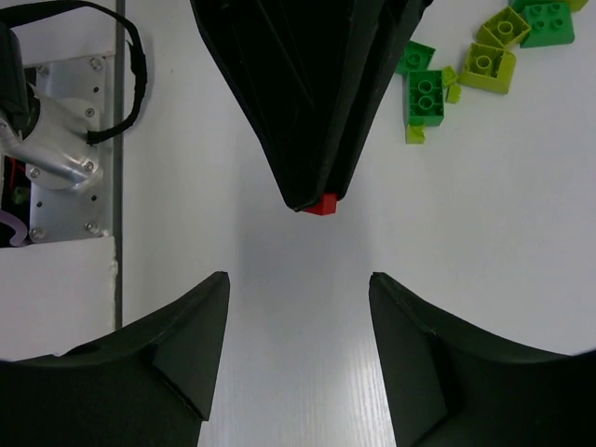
depth from camera for the surface at column 340, row 301
[m] Answer: Around 0.334 m.
So which is further, the surface at column 49, row 55 or the surface at column 424, row 232? Answer: My answer is the surface at column 49, row 55.
How far apart are the surface at column 518, row 197 and the surface at column 443, row 408 in real space, point to point (m)? Answer: 0.314 m
Quick check: how far is the surface at column 424, row 232 from the surface at column 105, row 281 (m)? Answer: It's about 0.308 m.
Estimate how far from the lens the surface at column 105, row 281 is. [m] Answer: Roughly 0.355 m.
